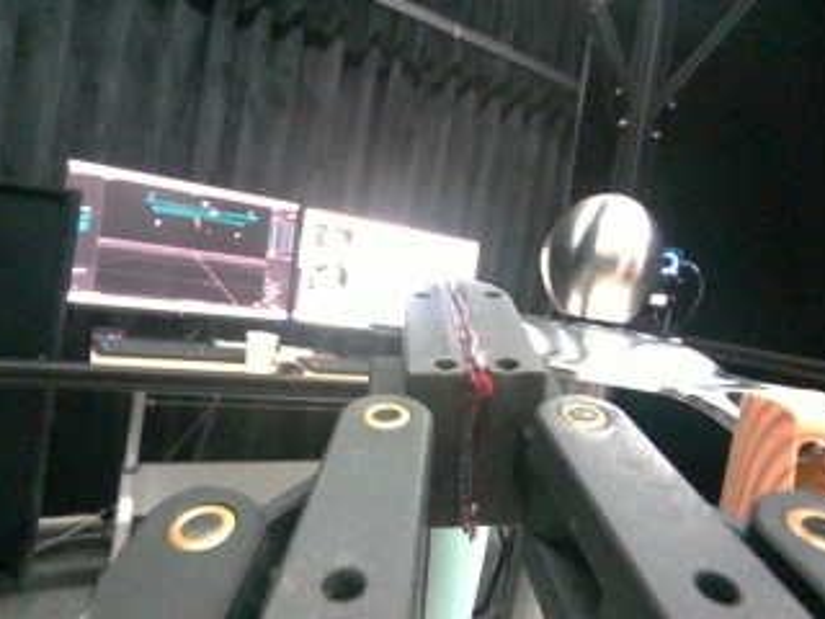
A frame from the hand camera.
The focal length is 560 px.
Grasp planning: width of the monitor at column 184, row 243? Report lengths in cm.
34.3
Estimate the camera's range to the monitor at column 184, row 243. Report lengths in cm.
149.4
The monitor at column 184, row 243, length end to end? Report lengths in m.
0.552
